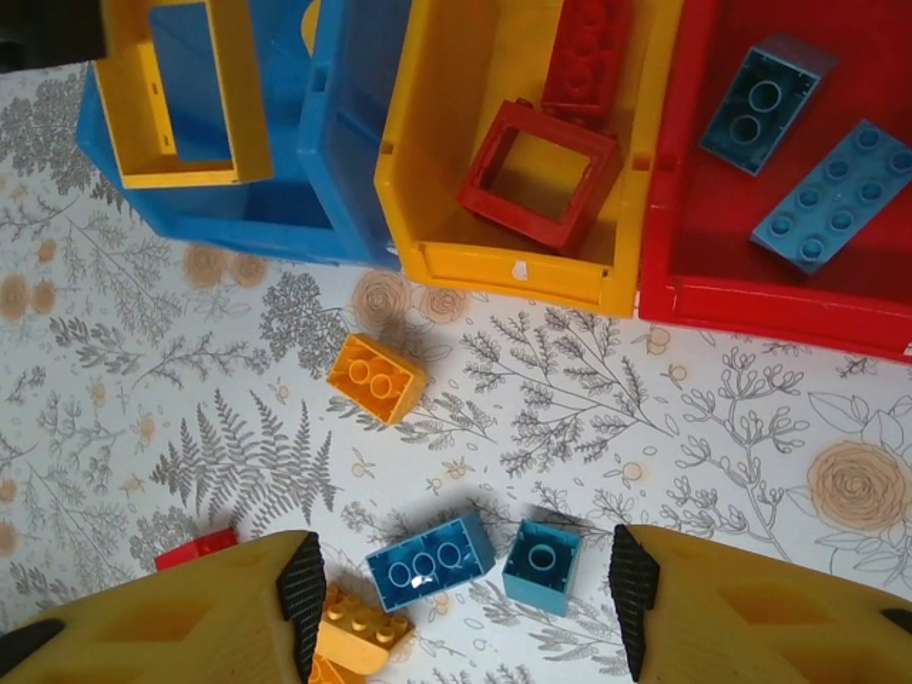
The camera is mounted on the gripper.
To come at the blue brick at (x=865, y=171) from its side facing the gripper, should you approach it from its left or right, in the camera's view?
A. left
B. right
-> A.
Is there more horizontal room between the blue brick at (x=865, y=171) and the right edge of the photo than between it and the left edge?
A. yes
B. no
-> B.
Which way does the blue lego at (x=784, y=70) travel if it's shoved inward, toward the photo's middle, left or right?
A. left
B. right
-> A.
